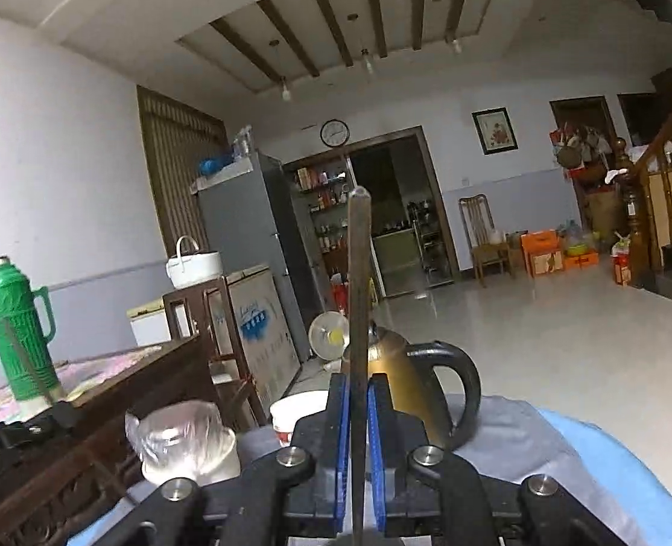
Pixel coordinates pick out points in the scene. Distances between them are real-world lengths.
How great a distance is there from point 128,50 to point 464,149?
150.62 inches

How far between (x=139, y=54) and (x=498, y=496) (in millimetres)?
3046

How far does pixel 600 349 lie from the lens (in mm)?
1684

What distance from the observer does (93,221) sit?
181.6cm

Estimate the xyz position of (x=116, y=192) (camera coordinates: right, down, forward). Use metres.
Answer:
(-1.428, -0.527, 2.066)

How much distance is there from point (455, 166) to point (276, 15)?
9.343 feet

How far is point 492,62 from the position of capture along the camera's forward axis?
3942mm

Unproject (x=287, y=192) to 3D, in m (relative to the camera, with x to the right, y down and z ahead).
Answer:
(-0.463, -0.766, 3.450)

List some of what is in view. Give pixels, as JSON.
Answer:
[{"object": "blue cover", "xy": [643, 500]}]

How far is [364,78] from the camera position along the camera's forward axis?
4066 mm

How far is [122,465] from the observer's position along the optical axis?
24.04 inches

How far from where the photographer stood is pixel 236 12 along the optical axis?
219.8cm

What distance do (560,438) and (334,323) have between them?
89.69 inches

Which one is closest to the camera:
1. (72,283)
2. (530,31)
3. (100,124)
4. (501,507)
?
(501,507)

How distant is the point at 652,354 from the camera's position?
4.514ft

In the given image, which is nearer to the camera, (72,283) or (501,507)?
(501,507)

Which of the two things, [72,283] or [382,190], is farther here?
[382,190]

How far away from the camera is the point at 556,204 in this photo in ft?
13.467
